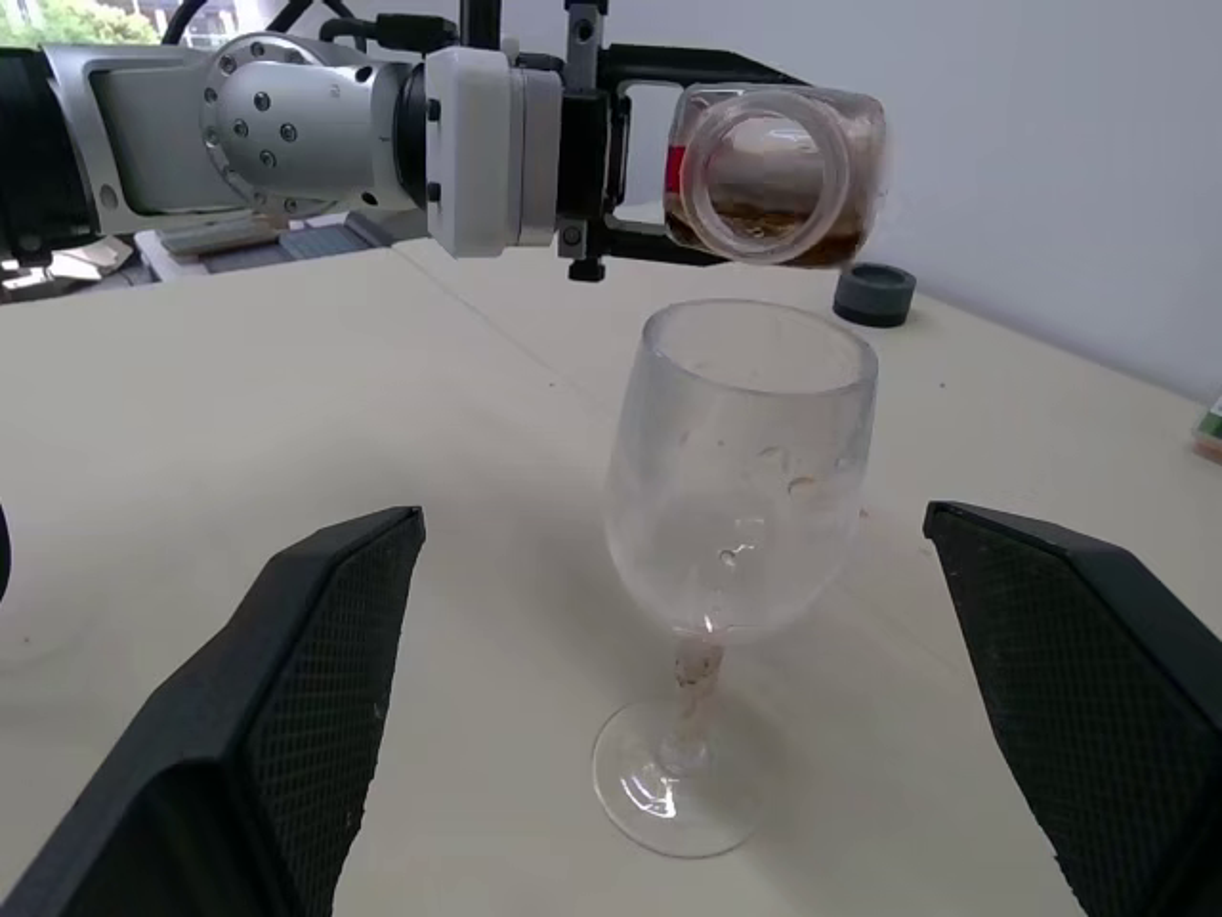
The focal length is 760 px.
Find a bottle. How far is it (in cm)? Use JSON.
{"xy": [774, 167], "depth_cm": 19.3}
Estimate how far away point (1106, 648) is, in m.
0.068
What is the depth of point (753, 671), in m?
0.321
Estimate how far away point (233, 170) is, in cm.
25.6
